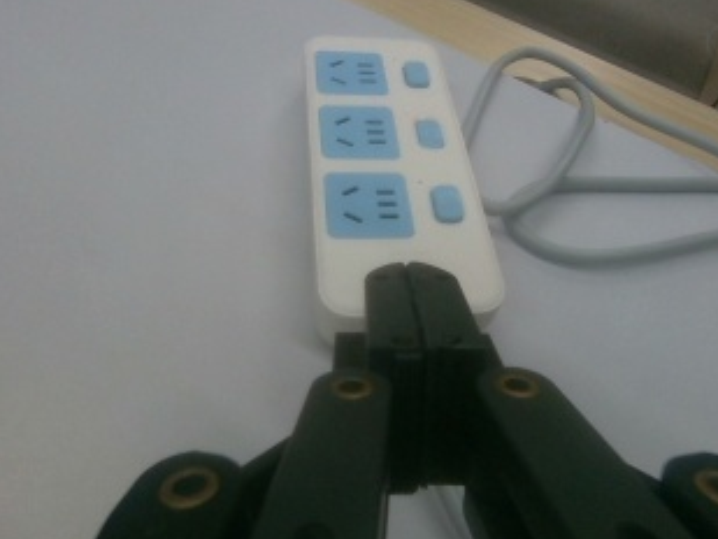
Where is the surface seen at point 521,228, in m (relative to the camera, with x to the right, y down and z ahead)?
(0.077, -0.019, 0.237)

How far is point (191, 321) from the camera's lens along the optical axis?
201mm

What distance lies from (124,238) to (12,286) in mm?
46

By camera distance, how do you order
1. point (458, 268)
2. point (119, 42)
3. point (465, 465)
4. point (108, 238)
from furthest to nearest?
point (119, 42) → point (108, 238) → point (458, 268) → point (465, 465)

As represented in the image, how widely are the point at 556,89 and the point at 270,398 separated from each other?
0.283m

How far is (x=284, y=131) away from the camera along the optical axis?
26.5 cm

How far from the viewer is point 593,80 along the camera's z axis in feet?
1.049

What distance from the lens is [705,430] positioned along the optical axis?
20.0cm

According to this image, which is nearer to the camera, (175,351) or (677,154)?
(175,351)

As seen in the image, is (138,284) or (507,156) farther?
(507,156)

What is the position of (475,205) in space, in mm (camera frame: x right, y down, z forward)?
(49, -27, 212)

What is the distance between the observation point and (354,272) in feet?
0.611

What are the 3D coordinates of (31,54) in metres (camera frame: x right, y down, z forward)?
(-0.179, -0.118, 0.275)

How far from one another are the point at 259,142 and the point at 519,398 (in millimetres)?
220

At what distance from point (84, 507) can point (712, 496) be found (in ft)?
0.575

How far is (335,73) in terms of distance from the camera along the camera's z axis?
9.75 inches

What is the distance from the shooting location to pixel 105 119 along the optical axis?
10.07 inches

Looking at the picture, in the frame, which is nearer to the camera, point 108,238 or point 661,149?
point 108,238

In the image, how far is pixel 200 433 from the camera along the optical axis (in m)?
0.179

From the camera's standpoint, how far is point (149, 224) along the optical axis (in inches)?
8.82

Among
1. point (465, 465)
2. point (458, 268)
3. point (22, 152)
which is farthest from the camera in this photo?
point (22, 152)

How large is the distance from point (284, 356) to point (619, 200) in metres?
0.192
